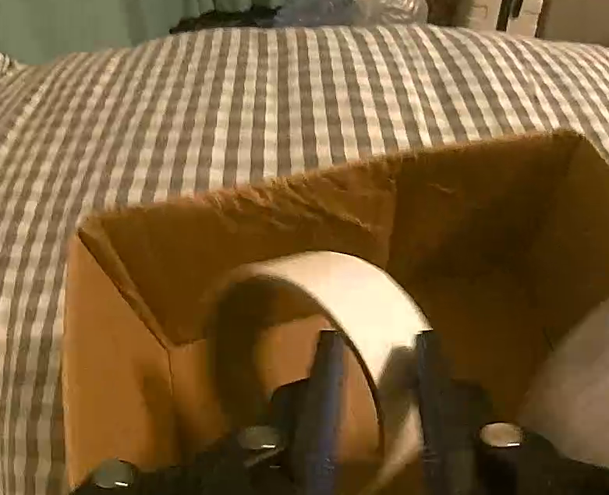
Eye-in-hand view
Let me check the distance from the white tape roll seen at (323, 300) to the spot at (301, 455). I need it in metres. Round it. 0.05 metres
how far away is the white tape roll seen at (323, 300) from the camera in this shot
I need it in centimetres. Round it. 12 centimetres
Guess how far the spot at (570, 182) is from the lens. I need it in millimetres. 181 millimetres
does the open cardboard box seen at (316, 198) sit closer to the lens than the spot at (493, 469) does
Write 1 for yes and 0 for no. 0
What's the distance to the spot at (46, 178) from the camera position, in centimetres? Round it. 30 centimetres
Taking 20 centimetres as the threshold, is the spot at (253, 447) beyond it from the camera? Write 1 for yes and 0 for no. 0
